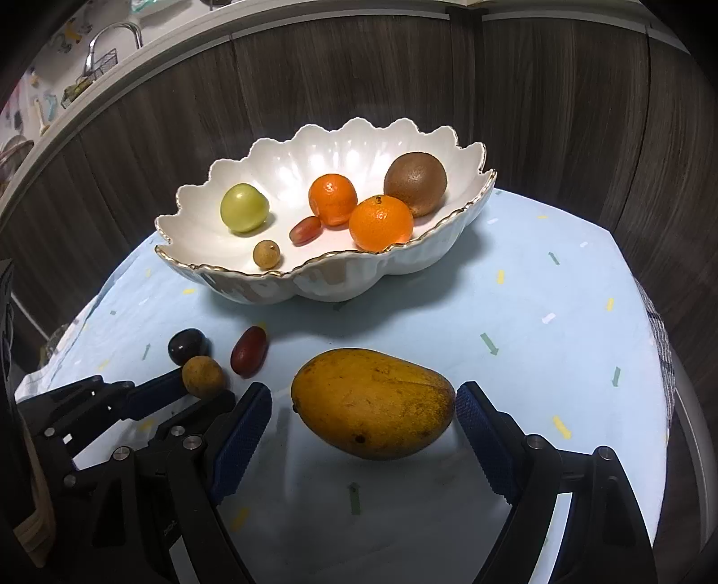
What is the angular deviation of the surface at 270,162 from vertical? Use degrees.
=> 33
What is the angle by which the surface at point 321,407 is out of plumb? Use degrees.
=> 59
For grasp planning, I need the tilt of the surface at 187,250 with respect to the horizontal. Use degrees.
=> 64
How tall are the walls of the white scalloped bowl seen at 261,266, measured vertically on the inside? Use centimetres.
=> 6.1
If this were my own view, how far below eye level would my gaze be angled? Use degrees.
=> 45
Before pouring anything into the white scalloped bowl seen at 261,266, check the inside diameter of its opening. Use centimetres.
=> 27.3
